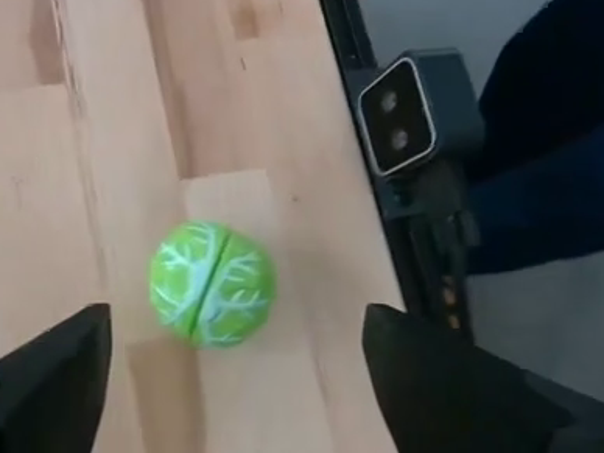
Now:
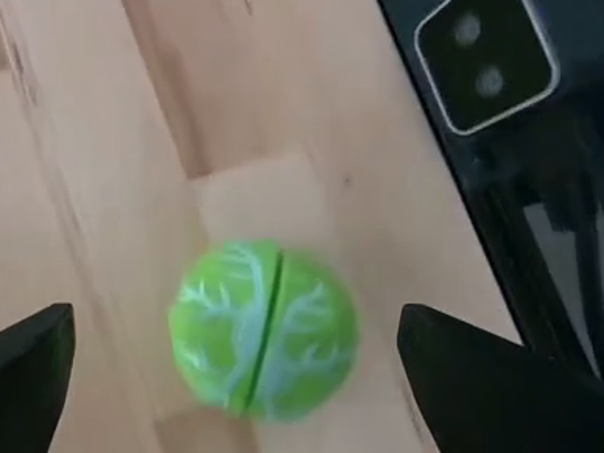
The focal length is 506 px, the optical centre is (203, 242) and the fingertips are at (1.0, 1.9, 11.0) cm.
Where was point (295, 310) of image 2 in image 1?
[231, 266]
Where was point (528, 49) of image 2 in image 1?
[420, 119]
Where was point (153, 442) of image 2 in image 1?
[124, 357]
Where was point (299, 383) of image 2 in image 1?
[228, 316]
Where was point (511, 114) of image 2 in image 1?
[407, 164]
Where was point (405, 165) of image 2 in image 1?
[341, 193]
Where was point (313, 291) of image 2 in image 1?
[246, 256]
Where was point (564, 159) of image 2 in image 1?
[445, 201]
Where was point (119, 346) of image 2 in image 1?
[111, 284]
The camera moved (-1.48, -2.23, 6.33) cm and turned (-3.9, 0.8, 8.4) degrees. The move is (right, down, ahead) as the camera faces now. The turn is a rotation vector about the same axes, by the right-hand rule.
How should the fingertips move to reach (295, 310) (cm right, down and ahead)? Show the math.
Same point in image 1: (231, 266)
Lens distortion: small
With the camera's turn undone = (231, 266) rotated by (3.9, -0.8, -8.4) degrees = (225, 228)
Disparity in y = 228 - 310 = -82 px
Pixels from centre = 228 - 242 = -14 px
Depth = (focal length · move down - pixels from centre · move ahead) / disparity = (506 · (-2.23) - (-14) · 6.33) / (-82) = (-1128.38 - (-88.62)) / (-82) = -1039.76 / (-82) = 12.7 cm
Right of the camera = (x - centre x) · depth / focal length = (295 - 203) · 12.7 / 506 = 2.3 cm
Down from the camera = (y - centre y) · depth / focal length = (310 - 242) · 12.7 / 506 = 1.7 cm
From the fingertips = (right, down, depth) - fingertips = (2.3, 1.7, 12.7) - (1.0, 1.9, 11.0) = (1.3, -0.2, 1.7) cm
If I closed now, would that point be between the fingertips? no
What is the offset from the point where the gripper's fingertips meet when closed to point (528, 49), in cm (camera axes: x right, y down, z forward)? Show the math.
Same point in image 1: (420, 119)
Lens distortion: small
With the camera's turn undone = (420, 119) rotated by (3.9, -0.8, -8.4) degrees = (393, 52)
Disparity in x = 393 - 528 = -135 px
Pixels from centre = 393 - 203 = 190 px
Depth = (focal length · move right - pixels from centre · move ahead) / disparity = (506 · (-1.48) - 190 · 6.33) / (-135) = (-748.88 - 1202.7) / (-135) = -1951.58 / (-135) = 14.5 cm
Right of the camera ≈ 9.5 cm
Down from the camera ≈ -5.6 cm
From the fingertips = (right, down, depth) - fingertips = (9.5, -5.6, 14.5) - (1.0, 1.9, 11.0) = (8.5, -7.5, 3.5) cm
If I closed now, would that point be between the fingertips? no
